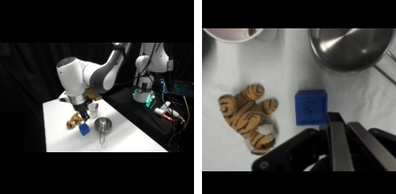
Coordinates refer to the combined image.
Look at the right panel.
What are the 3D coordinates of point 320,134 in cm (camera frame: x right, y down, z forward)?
(1.8, 3.2, 11.3)

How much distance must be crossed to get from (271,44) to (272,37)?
18mm

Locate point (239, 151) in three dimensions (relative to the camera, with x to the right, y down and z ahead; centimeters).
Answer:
(-14.0, 13.1, 33.2)

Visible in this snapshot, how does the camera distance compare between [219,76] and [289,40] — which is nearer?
[289,40]

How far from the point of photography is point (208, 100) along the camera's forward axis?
314 mm

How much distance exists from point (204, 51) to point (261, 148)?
0.745 ft

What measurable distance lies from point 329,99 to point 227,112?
0.633 ft

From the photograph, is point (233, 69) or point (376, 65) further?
point (233, 69)

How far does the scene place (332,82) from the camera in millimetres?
280

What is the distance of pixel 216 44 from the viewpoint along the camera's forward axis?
28.9 cm

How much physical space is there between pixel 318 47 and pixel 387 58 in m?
0.138

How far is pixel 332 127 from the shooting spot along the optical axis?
0.108 m

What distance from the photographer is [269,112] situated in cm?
28.5

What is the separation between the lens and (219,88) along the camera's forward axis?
1.005ft

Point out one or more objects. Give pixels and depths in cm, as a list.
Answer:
- empty steel handled bowl (352, 48): 26.2 cm
- small bright-blue cube (311, 108): 23.9 cm
- striped orange tiger toy (247, 115): 24.4 cm

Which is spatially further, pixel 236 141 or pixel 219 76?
pixel 236 141

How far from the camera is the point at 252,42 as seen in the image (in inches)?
11.07

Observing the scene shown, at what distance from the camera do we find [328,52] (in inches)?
10.52
